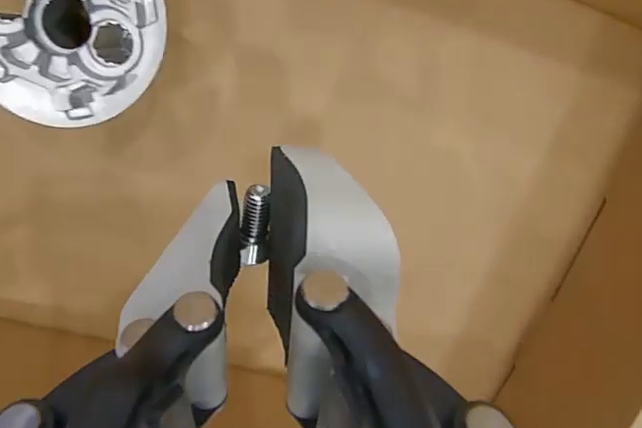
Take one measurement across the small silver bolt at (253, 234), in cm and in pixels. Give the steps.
Actual size ≈ 2.1 cm
Edges: (252, 265), (256, 184)
Apparent size = √((256 - 252)² + (265 - 184)²) = 81 px
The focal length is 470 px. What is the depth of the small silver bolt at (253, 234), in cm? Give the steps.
Distance = focal length × actual size / apparent size = 470 × 2.1 / 81 = 12.2 cm
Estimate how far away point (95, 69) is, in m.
0.131
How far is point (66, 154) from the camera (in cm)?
19.3
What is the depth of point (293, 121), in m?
0.197
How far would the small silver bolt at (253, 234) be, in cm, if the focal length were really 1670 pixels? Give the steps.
Distance = focal length × actual size / apparent size = 1670 × 2.1 / 81 = 43.3 cm
